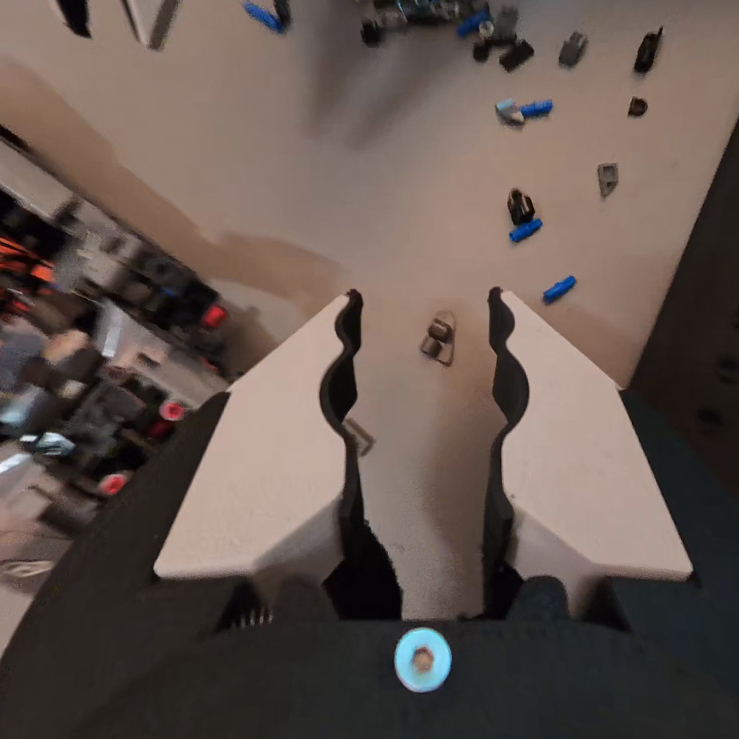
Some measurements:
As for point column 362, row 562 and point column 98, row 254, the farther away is point column 362, row 562.
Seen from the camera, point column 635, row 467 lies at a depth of 72 mm.
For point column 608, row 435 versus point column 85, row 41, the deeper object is point column 85, row 41.
